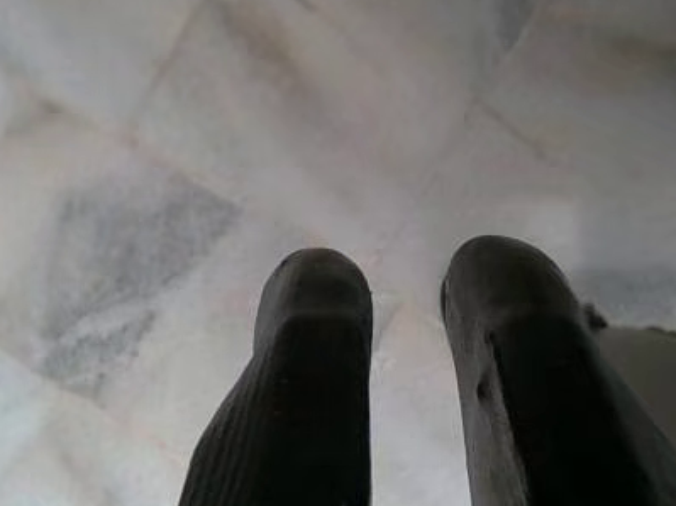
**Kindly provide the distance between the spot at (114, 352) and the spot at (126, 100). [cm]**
I get 24.7 cm.

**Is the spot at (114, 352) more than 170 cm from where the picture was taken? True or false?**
False.

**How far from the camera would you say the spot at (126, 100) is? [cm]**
Around 67.3 cm.

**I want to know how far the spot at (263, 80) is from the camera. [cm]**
It's roughly 65.0 cm from the lens.

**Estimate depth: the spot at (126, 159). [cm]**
Its depth is about 67.6 cm.

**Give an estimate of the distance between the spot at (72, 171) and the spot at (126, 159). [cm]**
Close to 5.8 cm.

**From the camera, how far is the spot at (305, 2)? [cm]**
Its depth is about 64.0 cm.

